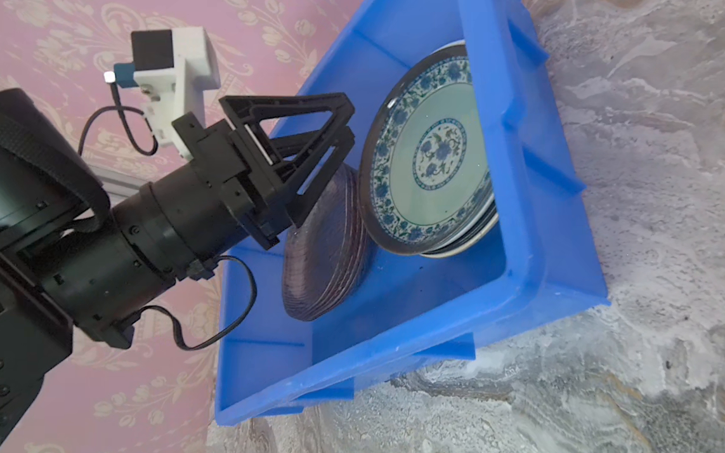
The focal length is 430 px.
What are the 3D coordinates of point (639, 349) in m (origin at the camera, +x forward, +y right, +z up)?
(0.196, 0.143, -0.059)

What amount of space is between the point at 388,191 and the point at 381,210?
0.017 m

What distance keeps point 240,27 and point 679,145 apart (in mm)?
490

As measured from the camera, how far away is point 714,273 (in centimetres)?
17.6

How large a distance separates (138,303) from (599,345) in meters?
0.277

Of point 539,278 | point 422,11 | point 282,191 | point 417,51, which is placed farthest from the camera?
point 417,51

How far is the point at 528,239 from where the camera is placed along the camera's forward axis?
15.9 centimetres

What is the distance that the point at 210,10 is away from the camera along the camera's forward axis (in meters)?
0.530

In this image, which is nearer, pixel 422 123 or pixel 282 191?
pixel 282 191

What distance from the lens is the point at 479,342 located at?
0.911 feet

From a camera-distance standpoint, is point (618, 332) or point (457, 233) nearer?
point (618, 332)

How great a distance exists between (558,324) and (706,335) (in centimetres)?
7.9

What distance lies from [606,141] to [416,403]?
8.87 inches

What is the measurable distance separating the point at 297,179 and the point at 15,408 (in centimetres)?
18.6

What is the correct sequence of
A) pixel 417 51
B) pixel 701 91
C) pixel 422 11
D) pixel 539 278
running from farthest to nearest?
pixel 417 51 → pixel 422 11 → pixel 701 91 → pixel 539 278

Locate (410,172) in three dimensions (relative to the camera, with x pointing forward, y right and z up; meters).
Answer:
(0.347, 0.041, 0.040)

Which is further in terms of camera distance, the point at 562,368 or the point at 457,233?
the point at 457,233

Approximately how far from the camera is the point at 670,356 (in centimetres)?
18.4

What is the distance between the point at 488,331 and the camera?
0.262 meters

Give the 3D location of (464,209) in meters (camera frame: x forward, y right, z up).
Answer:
(0.286, 0.071, 0.010)

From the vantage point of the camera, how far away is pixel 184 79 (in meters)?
0.310

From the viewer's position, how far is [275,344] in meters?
0.462

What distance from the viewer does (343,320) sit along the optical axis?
0.437 m
